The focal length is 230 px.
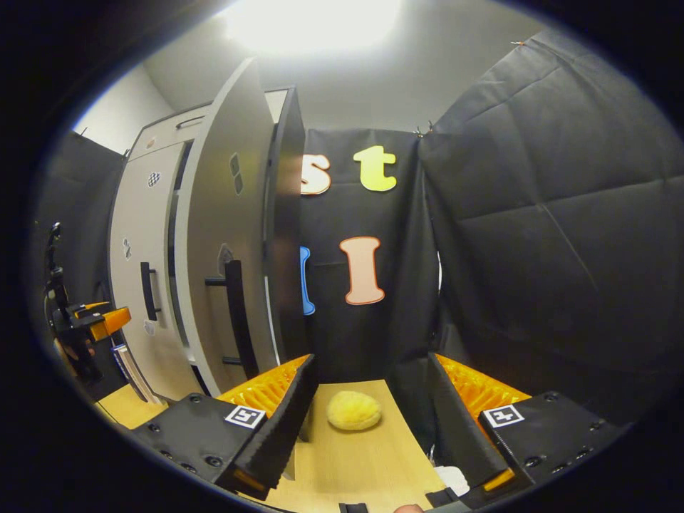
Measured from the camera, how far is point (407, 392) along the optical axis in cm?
91.8

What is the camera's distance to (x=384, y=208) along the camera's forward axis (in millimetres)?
1047

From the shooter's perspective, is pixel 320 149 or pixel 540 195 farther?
pixel 320 149

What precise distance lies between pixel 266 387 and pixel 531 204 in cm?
61.5

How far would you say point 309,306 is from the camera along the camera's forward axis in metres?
0.956

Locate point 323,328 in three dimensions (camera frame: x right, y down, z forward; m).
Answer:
(-0.091, 0.361, 0.974)

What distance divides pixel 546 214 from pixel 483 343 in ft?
1.702

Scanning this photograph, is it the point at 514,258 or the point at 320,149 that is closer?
the point at 514,258

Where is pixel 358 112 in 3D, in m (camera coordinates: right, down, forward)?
(0.065, -0.991, 1.126)

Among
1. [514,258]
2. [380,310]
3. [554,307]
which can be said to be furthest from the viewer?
[380,310]

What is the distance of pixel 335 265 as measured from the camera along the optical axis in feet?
3.289

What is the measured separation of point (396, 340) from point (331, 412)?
0.564m

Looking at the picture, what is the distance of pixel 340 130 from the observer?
109.7cm

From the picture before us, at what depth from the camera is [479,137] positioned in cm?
56.7

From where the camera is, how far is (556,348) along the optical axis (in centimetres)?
29.7

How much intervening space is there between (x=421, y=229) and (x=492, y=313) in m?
0.593

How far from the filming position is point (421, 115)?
1097 mm

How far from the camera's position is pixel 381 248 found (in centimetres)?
103.0

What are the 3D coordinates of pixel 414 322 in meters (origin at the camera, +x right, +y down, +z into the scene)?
(0.333, 0.352, 0.988)

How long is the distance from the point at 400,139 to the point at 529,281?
1.078 meters

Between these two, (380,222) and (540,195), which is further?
(380,222)

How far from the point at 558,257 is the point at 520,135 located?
38.2cm

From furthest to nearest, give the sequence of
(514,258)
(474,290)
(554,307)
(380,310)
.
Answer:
(380,310), (474,290), (514,258), (554,307)
